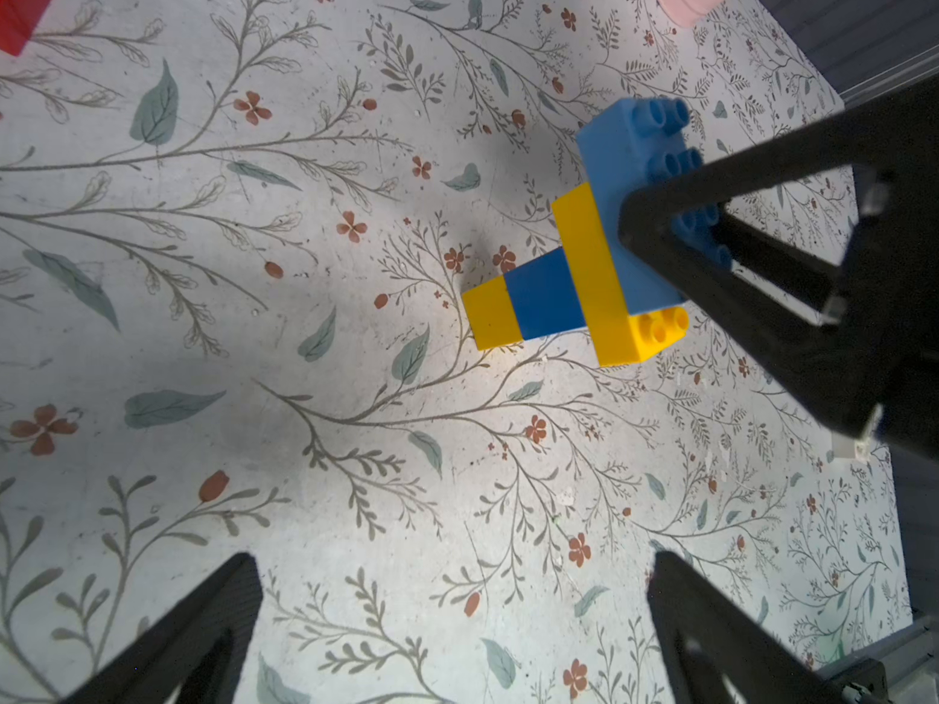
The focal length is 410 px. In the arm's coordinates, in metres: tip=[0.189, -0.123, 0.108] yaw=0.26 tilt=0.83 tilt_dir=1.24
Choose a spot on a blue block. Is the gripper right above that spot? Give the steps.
Blue block: pixel (542, 292)
Going straight down, the gripper lands at: (335, 504)
Gap right in the picture ≈ 0.069 m
Gap up in the picture ≈ 0.084 m
Picture right, in the arm's axes = (cos(yaw), sin(yaw)) = (cos(0.26), sin(0.26)) = (0.966, 0.257)
Picture up, in the arm's axes = (-sin(yaw), cos(yaw)) = (-0.257, 0.966)
Move = gap right × picture right + gap up × picture up = 0.069 × (0.966, 0.257) + 0.084 × (-0.257, 0.966) = (0.045, 0.099) m
Goal = tip + move = (0.189, -0.123) + (0.045, 0.099) = (0.234, -0.024) m
Distance to move = √(0.045² + 0.099²) = 0.109 m
Lined up (within 0.02 m)? 0.109 ≥ 0.02, so no
